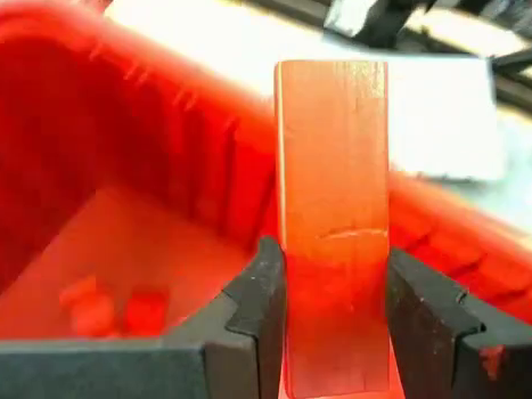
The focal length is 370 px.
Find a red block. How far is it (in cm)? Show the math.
Pixel: (330, 218)
Opposite edges: (280, 230), (387, 229)
Apparent size = √((387 − 280)² + (230 − 229)²) = 107 px
Actual size ≈ 2.9 cm
Depth = focal length × actual size ÷ apparent size = 370 × 2.9 ÷ 107 = 10.0 cm
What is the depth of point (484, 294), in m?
0.25
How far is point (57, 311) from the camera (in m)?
0.32
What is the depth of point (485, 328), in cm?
6.1
